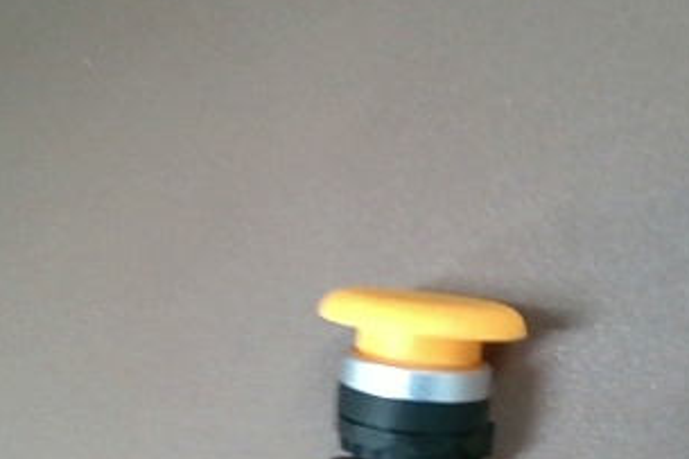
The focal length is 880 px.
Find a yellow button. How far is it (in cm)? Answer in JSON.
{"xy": [410, 328], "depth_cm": 17.0}
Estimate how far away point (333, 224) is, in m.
0.207
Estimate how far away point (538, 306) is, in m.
0.181
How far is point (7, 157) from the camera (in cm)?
26.3
